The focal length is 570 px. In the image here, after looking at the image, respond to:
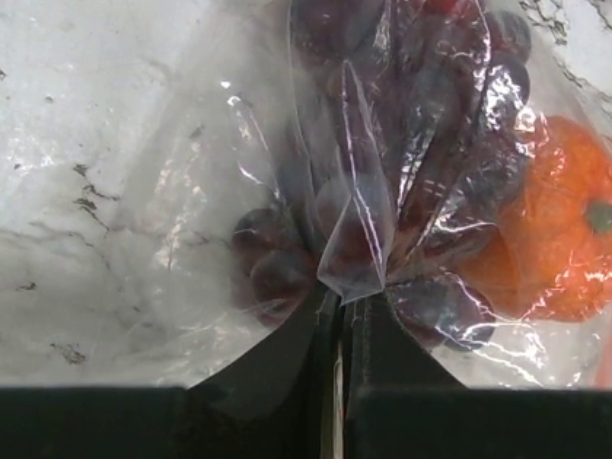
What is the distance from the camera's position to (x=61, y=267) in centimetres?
16.7

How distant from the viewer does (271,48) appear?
0.185 metres

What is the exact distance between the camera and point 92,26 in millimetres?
170

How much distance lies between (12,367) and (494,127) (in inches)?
5.97

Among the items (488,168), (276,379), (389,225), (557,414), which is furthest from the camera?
(488,168)

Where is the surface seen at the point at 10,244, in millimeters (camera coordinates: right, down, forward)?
(-78, 4, 162)

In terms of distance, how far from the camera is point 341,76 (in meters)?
0.160

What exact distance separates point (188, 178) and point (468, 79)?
3.55 inches

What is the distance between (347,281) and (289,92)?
7.3 cm

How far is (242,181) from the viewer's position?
0.184 metres

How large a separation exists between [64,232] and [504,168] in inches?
5.14

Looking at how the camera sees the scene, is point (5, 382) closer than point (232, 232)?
Yes

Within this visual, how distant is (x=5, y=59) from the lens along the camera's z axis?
16.1 centimetres

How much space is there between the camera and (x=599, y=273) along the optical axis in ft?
0.649

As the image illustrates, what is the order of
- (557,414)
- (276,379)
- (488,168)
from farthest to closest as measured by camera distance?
(488,168) > (276,379) > (557,414)

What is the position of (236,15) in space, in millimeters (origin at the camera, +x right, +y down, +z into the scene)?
(-22, -70, 188)

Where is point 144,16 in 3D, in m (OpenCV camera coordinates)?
(-0.048, -0.064, 0.176)

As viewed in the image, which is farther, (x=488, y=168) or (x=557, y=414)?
(x=488, y=168)

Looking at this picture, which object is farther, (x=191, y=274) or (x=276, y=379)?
(x=191, y=274)

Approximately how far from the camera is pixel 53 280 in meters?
0.167

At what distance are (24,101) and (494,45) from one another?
0.134 metres

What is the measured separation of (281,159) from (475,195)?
6.1 centimetres

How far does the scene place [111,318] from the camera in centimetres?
17.3
